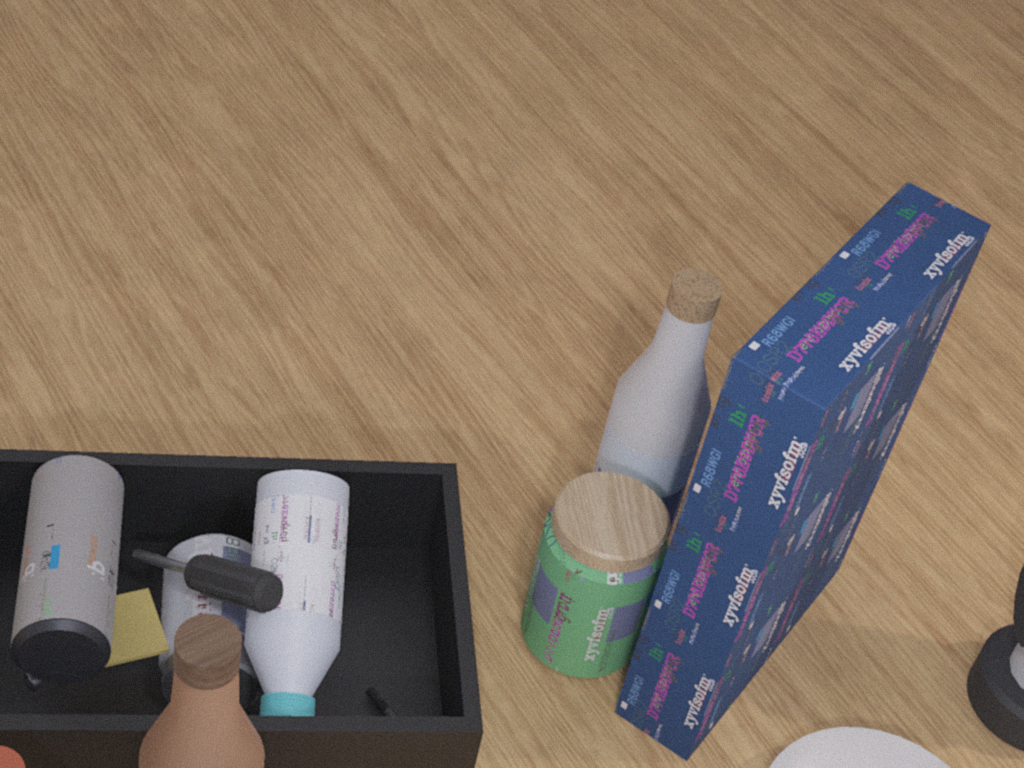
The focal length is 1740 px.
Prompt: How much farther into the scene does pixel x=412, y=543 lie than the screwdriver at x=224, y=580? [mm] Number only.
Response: 160

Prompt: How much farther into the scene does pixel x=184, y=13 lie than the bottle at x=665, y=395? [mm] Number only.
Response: 491

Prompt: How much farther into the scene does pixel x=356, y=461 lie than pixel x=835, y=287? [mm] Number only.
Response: 174

